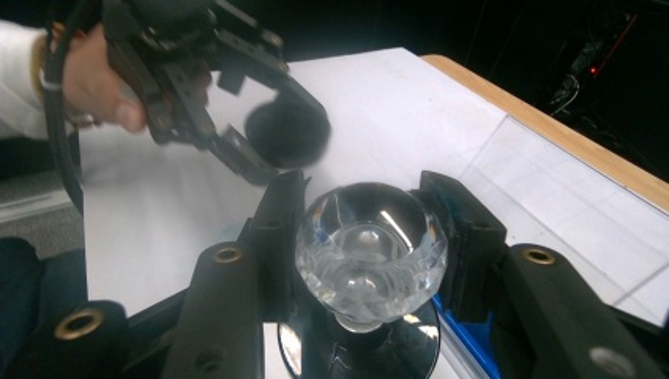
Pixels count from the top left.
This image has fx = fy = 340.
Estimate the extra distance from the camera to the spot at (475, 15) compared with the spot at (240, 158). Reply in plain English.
Compared with the spot at (240, 158), the spot at (475, 15) is farther from the lens by 110.4 centimeters.
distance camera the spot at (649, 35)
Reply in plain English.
The range from the camera to the spot at (649, 35) is 145.1 centimeters.
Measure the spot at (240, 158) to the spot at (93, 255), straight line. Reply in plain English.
The actual distance between the spot at (240, 158) and the spot at (93, 255) is close to 14.5 centimeters.
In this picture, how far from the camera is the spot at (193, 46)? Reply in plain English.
The spot at (193, 46) has a depth from the camera of 20.4 centimeters.
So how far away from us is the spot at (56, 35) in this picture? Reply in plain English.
The spot at (56, 35) is at a depth of 21.4 centimeters.
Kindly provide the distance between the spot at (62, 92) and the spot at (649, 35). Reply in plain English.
Between the spot at (62, 92) and the spot at (649, 35), the distance is 204.3 centimeters.
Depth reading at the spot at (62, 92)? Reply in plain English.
The image puts the spot at (62, 92) at a depth of 22.6 centimeters.
